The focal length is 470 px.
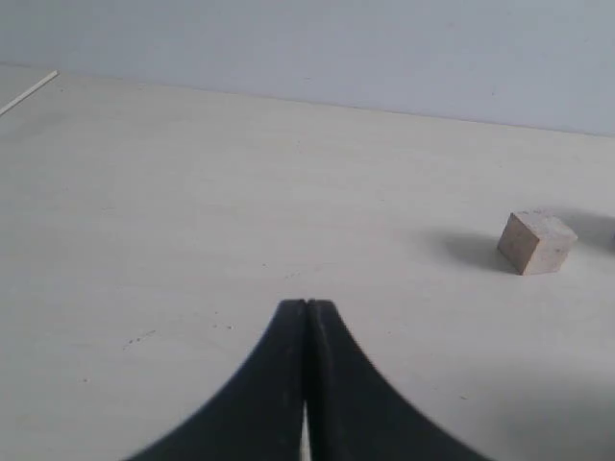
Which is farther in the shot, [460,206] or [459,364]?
[460,206]

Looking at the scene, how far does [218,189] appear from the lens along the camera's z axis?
1.538 feet

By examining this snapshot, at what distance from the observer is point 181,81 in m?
0.657

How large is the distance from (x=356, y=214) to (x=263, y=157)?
13.7 centimetres

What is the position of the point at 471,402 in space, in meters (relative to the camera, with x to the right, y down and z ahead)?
(0.104, 0.121, 0.299)

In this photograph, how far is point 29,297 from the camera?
335 millimetres

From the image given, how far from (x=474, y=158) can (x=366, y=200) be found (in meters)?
0.182

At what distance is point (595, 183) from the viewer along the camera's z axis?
0.555 m

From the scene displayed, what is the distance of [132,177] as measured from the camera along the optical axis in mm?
472

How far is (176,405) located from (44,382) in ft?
0.263

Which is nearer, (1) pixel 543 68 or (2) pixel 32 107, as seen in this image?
(2) pixel 32 107

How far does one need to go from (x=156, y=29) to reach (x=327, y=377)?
626 mm

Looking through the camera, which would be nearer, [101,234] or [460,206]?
[101,234]

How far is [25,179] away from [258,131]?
0.254 m

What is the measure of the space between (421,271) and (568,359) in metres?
0.120

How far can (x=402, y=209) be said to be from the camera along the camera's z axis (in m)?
0.470

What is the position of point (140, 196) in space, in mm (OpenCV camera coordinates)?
(-155, -12, 446)

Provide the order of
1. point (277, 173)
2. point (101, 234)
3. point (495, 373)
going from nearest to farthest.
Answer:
point (495, 373) < point (101, 234) < point (277, 173)

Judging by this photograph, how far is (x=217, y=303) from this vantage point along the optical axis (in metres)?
0.346

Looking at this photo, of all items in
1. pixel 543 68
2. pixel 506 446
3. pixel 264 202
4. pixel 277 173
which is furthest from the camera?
pixel 543 68

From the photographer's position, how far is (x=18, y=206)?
1.366 feet

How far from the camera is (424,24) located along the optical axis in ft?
1.936

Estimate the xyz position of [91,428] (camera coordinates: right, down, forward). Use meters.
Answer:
(-0.118, 0.121, 0.264)
